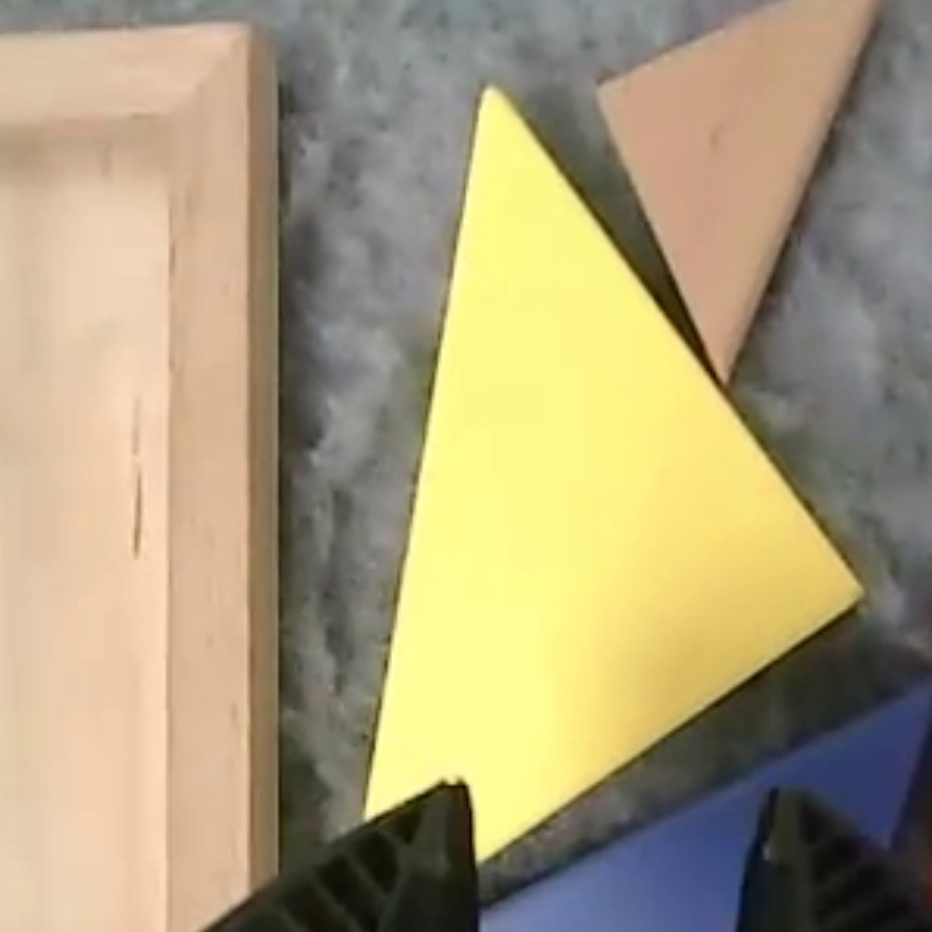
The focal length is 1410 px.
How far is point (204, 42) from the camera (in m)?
0.158
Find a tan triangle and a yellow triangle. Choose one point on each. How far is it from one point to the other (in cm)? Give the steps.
Tan triangle: pixel (717, 123), depth ~ 15.2 cm
Yellow triangle: pixel (620, 561), depth ~ 15.3 cm
Difference in the image plane ~ 4.8 cm
Depth difference = 15.3 - 15.2 = 0.1 cm
Straight-line distance = sqrt(difference in the image plane**2 + depth difference**2) = sqrt(4.8**2 + 0.1**2) = 4.8 cm
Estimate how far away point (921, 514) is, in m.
0.156
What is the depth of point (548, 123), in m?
0.163
